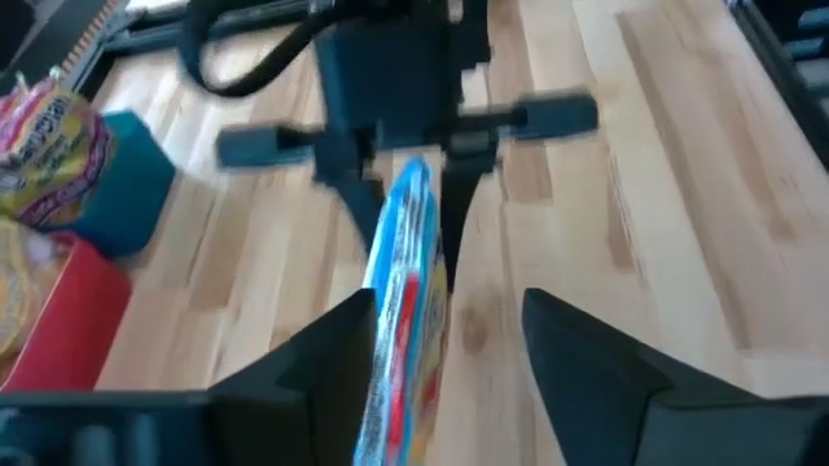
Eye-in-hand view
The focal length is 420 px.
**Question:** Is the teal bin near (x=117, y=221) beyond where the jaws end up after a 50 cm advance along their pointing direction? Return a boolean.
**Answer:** False

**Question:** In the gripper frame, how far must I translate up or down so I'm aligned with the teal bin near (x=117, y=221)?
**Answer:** Down by 5.5 cm.

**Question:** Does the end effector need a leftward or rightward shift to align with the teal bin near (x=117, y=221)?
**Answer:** Left.

